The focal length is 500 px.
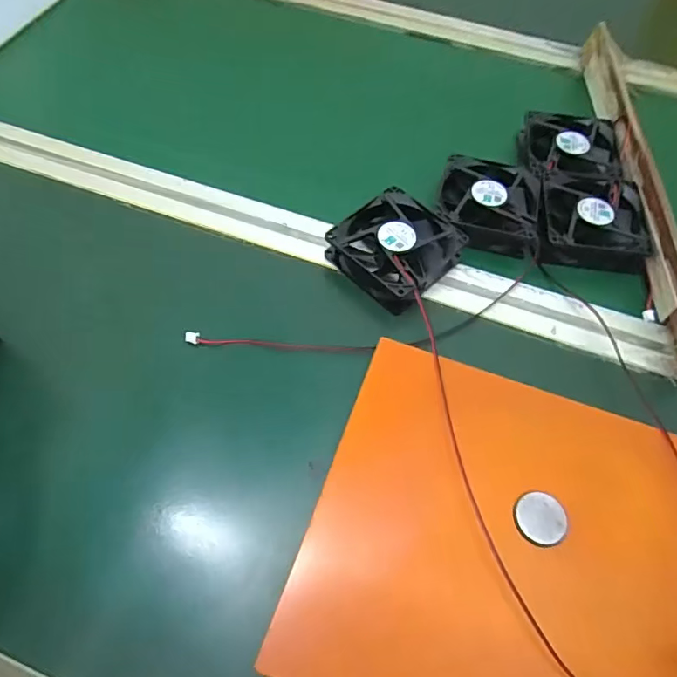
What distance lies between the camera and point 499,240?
406 millimetres

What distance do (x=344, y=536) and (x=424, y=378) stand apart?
0.109 m

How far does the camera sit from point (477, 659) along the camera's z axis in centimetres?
24.2

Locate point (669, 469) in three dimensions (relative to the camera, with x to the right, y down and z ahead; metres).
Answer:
(0.193, 0.077, 0.293)

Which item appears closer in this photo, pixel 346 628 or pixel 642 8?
pixel 346 628

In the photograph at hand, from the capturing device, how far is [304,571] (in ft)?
0.861

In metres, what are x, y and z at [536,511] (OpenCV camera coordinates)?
(0.112, 0.098, 0.283)

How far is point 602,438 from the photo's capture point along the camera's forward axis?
1.004 ft

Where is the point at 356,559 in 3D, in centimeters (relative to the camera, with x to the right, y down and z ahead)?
(0.9, 11.6, 26.3)

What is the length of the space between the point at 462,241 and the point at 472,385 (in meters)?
0.119

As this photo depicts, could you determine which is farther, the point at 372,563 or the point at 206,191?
the point at 206,191

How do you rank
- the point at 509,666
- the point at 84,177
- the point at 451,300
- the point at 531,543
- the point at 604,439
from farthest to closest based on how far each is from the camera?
1. the point at 84,177
2. the point at 451,300
3. the point at 604,439
4. the point at 531,543
5. the point at 509,666

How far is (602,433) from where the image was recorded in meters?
0.308

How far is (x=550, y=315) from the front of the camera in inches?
14.82

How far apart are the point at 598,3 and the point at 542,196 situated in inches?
23.17

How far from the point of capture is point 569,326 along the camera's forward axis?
36.8 centimetres

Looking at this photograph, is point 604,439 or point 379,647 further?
point 604,439

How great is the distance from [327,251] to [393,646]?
0.268m

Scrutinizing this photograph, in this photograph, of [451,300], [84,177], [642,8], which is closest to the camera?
[451,300]

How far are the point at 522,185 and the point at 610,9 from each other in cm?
56.5

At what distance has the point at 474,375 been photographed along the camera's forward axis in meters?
0.326

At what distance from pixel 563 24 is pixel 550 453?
0.819 metres

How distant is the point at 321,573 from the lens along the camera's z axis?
0.857 ft
